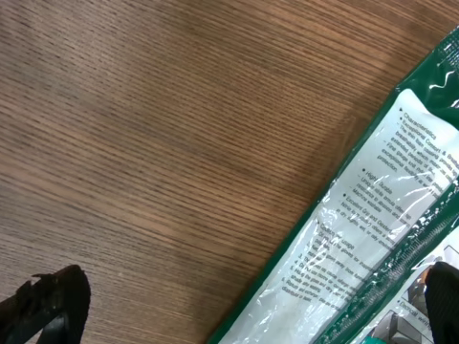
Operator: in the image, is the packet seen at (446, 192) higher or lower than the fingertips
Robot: higher
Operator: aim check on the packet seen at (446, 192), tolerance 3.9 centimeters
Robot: nope
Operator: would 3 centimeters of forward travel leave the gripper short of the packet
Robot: yep
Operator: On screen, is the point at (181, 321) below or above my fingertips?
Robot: below
